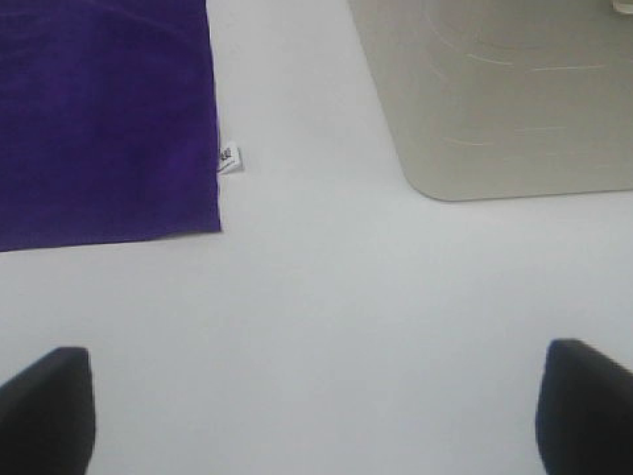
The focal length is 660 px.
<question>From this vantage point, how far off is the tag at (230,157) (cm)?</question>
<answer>47.6</answer>
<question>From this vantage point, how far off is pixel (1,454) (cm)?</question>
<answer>8.8</answer>
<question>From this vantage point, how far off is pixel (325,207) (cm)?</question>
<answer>45.9</answer>
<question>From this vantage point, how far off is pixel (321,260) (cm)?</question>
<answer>43.0</answer>
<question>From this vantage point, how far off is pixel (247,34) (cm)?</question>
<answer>57.8</answer>
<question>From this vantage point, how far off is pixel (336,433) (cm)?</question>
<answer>35.9</answer>
